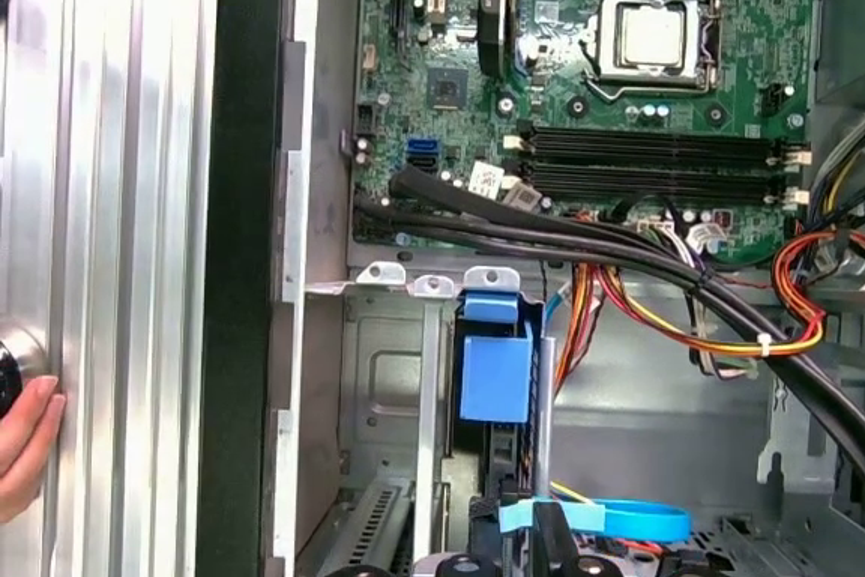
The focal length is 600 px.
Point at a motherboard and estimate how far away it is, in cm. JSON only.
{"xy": [602, 71], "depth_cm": 31.7}
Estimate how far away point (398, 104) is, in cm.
32.3
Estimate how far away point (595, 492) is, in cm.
34.1
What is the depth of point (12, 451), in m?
0.32
